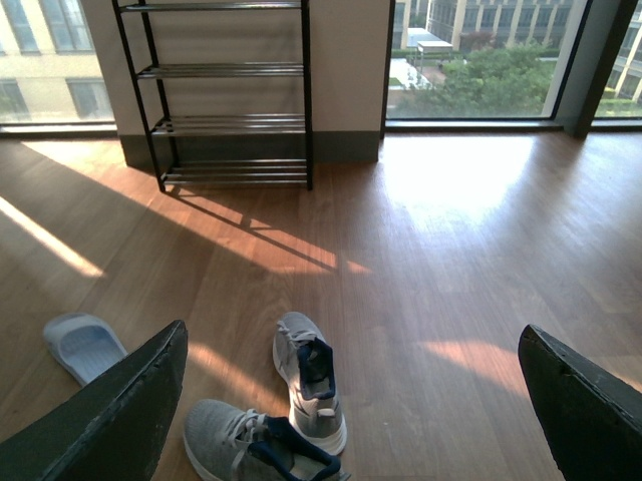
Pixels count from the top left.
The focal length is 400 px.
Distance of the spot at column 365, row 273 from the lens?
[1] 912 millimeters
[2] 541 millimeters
1
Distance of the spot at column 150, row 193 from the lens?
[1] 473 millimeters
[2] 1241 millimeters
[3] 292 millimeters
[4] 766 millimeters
2
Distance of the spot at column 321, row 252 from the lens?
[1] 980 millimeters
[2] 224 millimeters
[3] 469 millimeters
1
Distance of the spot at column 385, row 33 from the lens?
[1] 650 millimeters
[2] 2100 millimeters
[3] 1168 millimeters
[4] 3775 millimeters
3
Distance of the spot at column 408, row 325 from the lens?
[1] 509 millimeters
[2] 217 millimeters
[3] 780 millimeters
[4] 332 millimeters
3
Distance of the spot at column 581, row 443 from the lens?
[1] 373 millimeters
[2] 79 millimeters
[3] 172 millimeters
2
